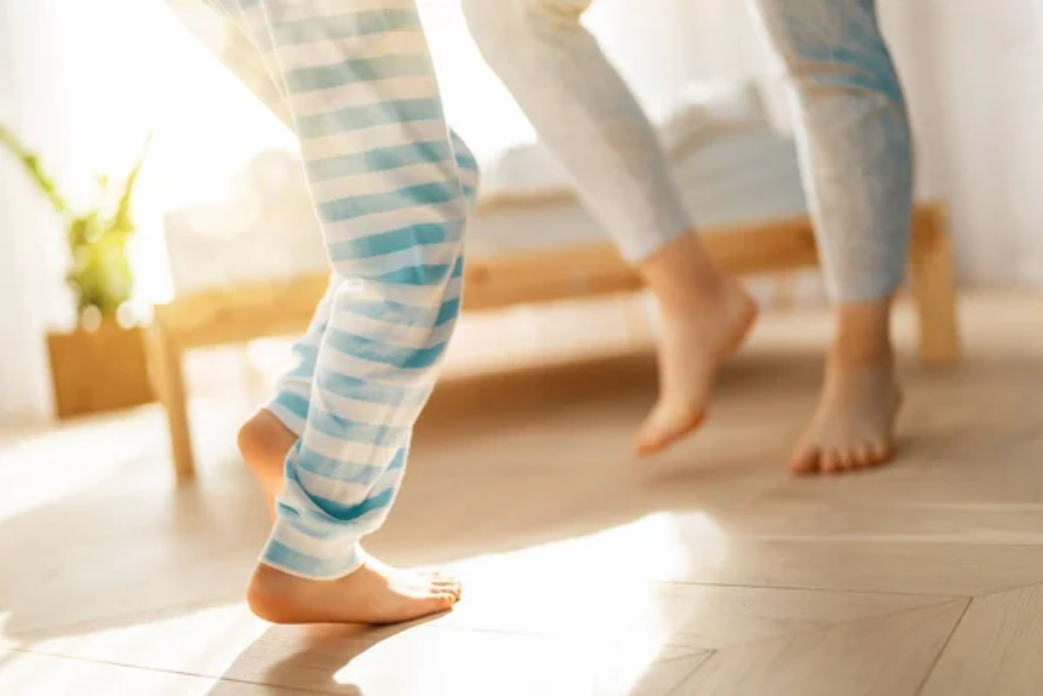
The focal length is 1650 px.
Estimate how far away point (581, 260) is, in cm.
299.3
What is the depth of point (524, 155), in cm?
361.5
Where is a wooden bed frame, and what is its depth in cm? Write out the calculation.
Pixel: (532, 287)
Opposite edges: (150, 336), (949, 253)
Size in pixels = √((949 - 150)² + (336 - 253)²) = 803 px
Actual size ≈ 145.0 cm
Distance = focal length · actual size / size in pixels = 1650 · 145.0 / 803 = 297.9 cm
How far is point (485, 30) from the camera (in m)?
2.113
